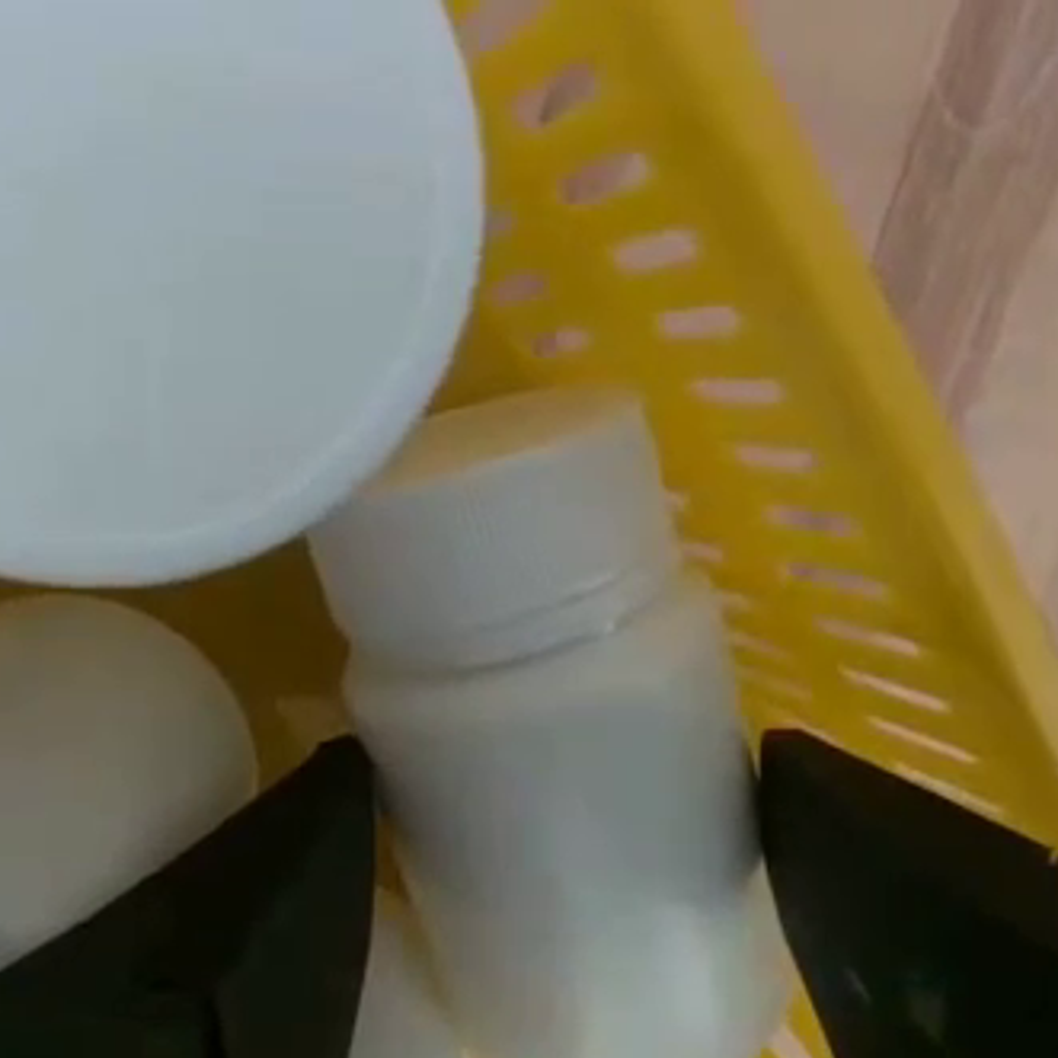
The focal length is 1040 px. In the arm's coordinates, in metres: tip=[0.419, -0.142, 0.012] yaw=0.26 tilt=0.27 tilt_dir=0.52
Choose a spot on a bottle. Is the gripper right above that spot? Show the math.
Bottle: pixel (541, 692)
Going straight down, the gripper lands at: (556, 764)
Gap right in the picture ≈ -0.008 m
Gap up in the picture ≈ 0.017 m
Picture right, in the arm's axes = (cos(yaw), sin(yaw)) = (cos(0.26), sin(0.26)) = (0.966, 0.257)
Picture up, in the arm's axes = (-sin(yaw), cos(yaw)) = (-0.257, 0.966)
Move = gap right × picture right + gap up × picture up = -0.008 × (0.966, 0.257) + 0.017 × (-0.257, 0.966) = (-0.012, 0.014) m
Goal = tip + move = (0.419, -0.142) + (-0.012, 0.014) = (0.407, -0.128) m
Distance to move = √((-0.012)² + 0.014²) = 0.018 m
Lined up (within 0.02 m)? 0.018 < 0.02, so yes
